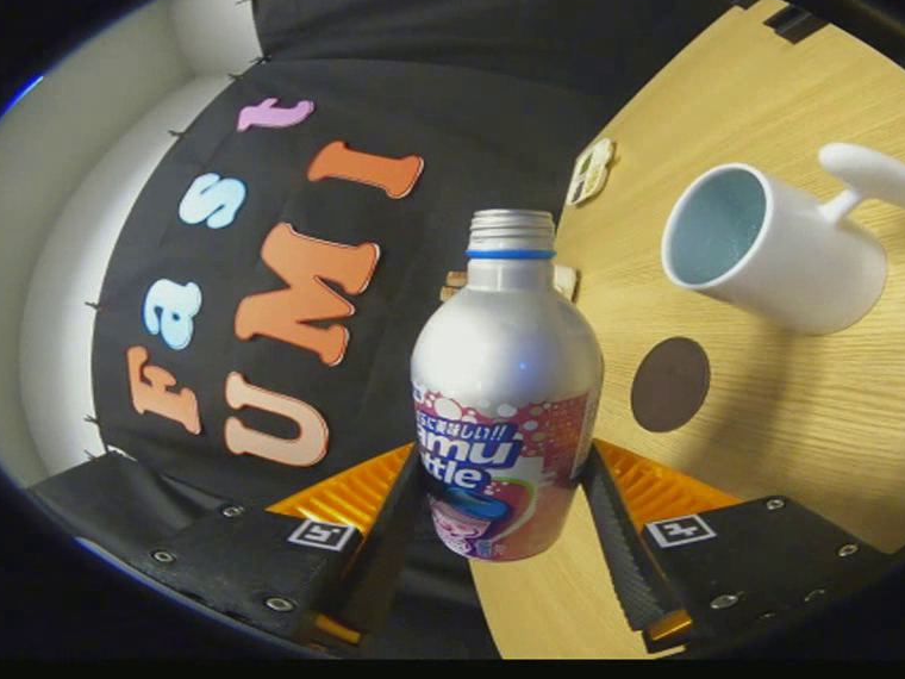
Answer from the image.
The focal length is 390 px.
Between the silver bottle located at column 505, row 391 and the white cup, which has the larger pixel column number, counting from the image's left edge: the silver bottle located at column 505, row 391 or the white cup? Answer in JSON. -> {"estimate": "the white cup"}
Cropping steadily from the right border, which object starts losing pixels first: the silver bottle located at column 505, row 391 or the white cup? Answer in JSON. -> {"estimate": "the white cup"}
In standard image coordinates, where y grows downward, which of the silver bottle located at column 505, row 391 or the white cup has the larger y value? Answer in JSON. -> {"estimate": "the silver bottle"}
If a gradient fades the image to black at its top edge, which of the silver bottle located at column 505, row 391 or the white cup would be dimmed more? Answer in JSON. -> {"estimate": "the white cup"}
